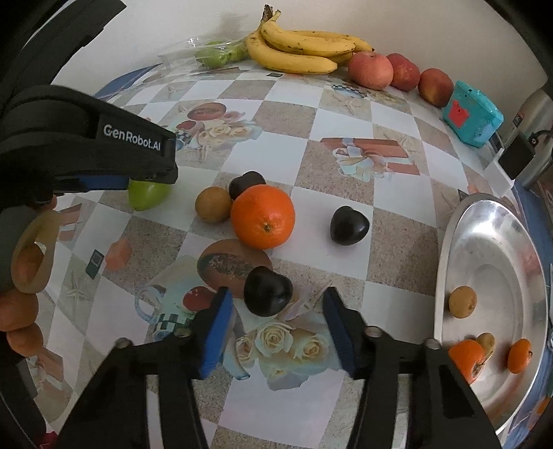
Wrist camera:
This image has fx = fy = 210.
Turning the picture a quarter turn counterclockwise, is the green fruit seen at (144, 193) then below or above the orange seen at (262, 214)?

Below.

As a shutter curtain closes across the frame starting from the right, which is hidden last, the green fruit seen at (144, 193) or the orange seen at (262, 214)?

The green fruit.

